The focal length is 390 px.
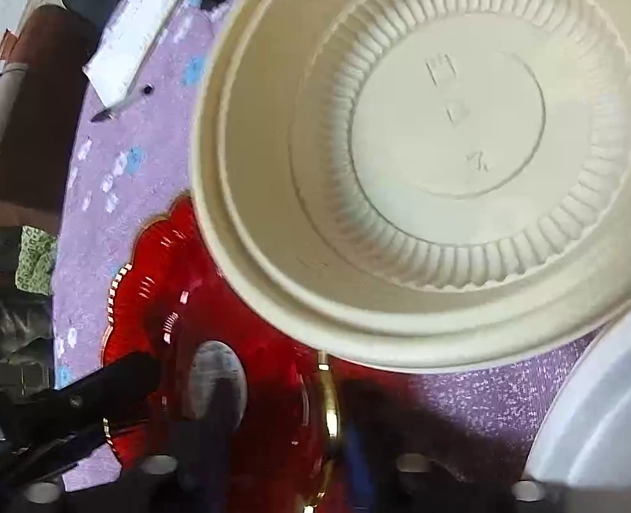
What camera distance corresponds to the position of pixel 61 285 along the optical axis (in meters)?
0.34

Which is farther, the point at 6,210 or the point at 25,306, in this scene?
the point at 25,306

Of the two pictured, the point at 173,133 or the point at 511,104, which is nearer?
the point at 511,104

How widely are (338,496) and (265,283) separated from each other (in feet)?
0.26

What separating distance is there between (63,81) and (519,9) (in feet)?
5.20

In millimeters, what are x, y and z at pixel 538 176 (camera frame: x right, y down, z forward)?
(61, -23, 94)

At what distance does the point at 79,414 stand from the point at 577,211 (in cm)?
16.9

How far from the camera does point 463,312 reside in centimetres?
6.4

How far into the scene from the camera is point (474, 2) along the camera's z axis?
0.11 metres

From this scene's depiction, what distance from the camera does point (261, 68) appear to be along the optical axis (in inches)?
4.93

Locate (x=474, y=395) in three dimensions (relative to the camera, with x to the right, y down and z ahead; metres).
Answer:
(0.044, 0.037, 0.096)

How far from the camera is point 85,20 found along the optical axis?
1.12 meters

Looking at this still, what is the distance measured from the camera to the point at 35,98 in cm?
105.9

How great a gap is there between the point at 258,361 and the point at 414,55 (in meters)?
0.13

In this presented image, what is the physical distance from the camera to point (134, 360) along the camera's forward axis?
142 millimetres

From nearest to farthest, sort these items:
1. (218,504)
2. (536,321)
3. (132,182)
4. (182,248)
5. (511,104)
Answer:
(536,321) < (218,504) < (511,104) < (182,248) < (132,182)

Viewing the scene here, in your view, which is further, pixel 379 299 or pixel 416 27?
pixel 416 27

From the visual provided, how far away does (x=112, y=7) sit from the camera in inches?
42.70

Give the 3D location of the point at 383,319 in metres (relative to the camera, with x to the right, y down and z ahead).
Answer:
(0.013, 0.012, 0.075)

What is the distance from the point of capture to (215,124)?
12.1 centimetres

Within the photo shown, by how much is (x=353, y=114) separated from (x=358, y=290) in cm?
7.5

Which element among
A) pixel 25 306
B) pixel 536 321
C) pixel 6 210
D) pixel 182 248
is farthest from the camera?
pixel 25 306

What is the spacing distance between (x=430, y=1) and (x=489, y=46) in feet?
0.10
